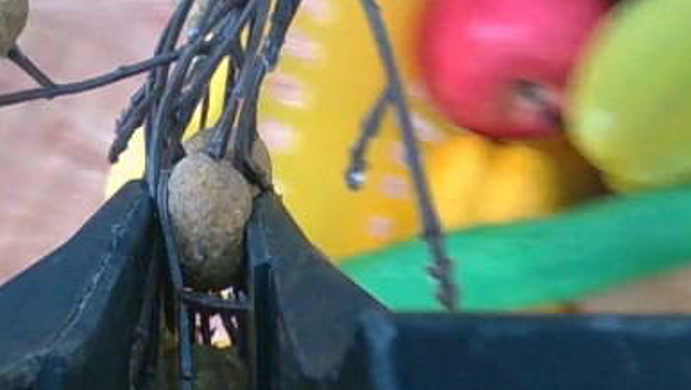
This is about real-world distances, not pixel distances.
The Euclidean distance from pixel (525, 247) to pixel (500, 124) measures 2.4 in.
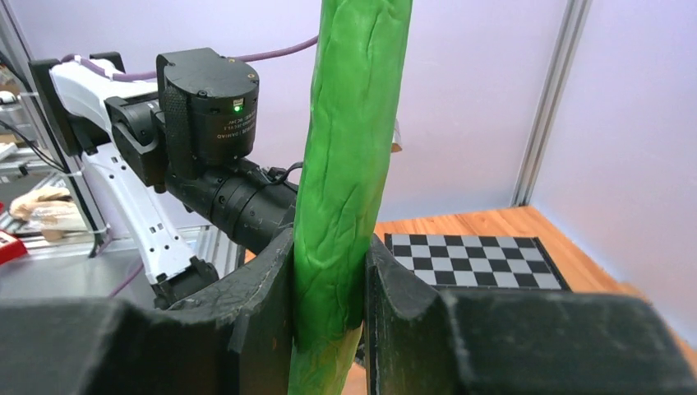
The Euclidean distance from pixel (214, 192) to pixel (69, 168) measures 24.4 in.
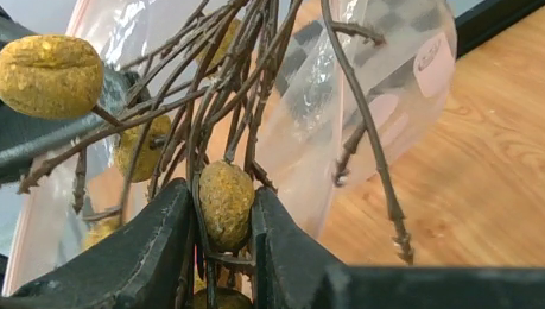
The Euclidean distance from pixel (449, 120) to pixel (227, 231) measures 16.7 in.
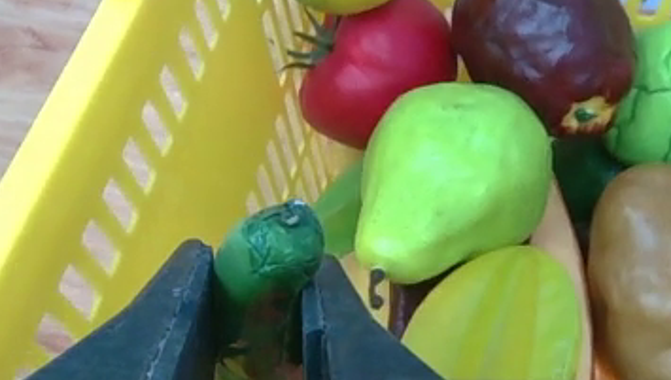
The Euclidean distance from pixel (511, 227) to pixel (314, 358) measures 8.2 in.
